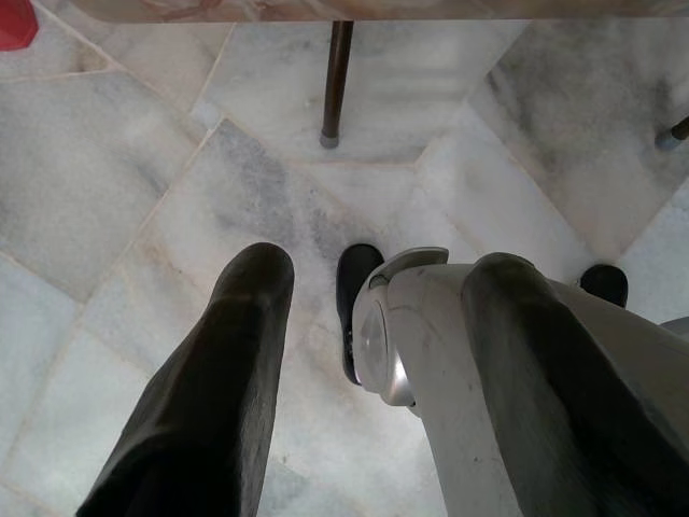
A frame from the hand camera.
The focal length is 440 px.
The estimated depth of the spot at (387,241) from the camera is 614 millimetres.
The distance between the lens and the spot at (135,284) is 613 millimetres.
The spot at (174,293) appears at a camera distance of 615 millimetres.
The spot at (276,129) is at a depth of 600 millimetres.
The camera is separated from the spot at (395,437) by 629 millimetres.
